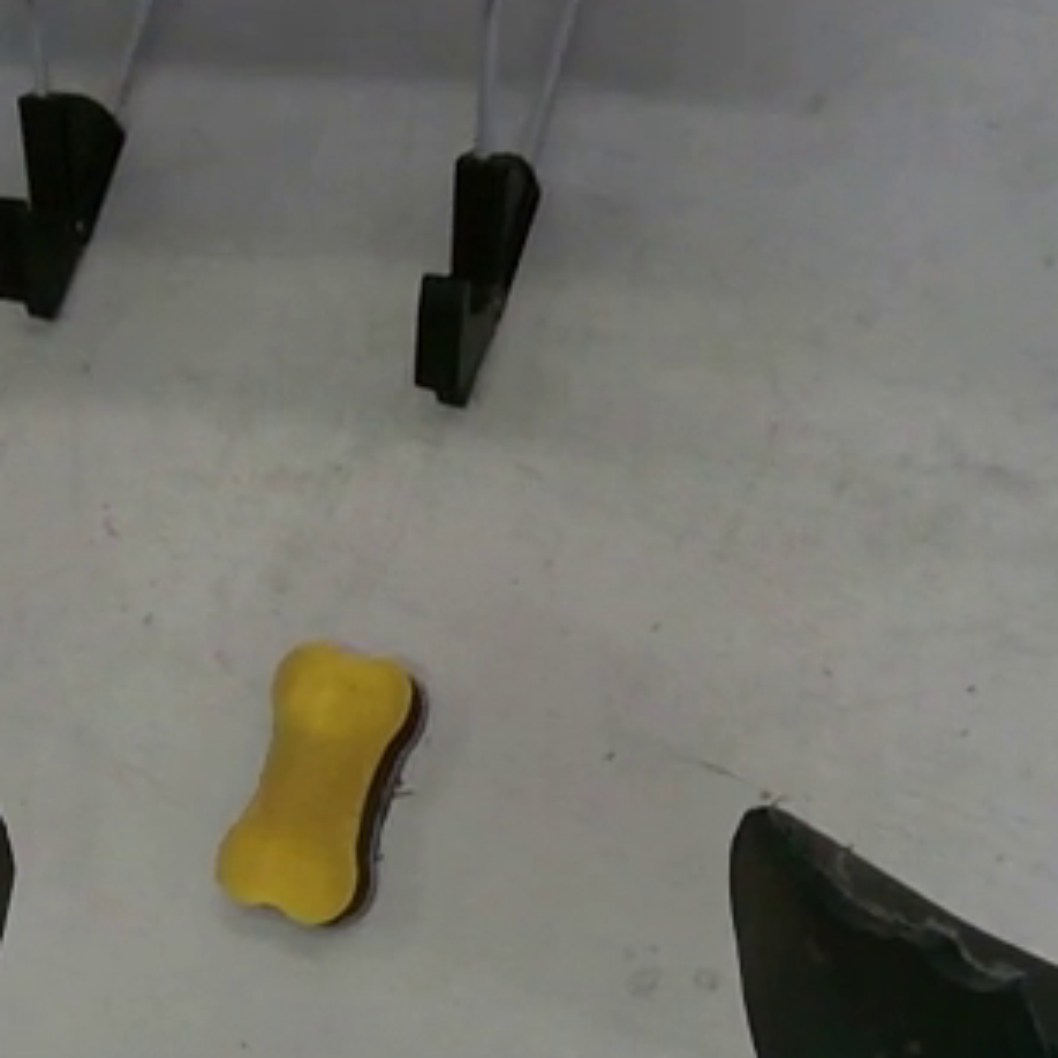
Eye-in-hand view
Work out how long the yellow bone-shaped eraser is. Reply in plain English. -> Along its longest axis, the yellow bone-shaped eraser measures 70 millimeters.
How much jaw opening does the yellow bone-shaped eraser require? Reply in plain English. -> The yellow bone-shaped eraser measures 34 millimeters across.
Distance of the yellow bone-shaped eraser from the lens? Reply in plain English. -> The range from the camera to the yellow bone-shaped eraser is 354 millimeters.
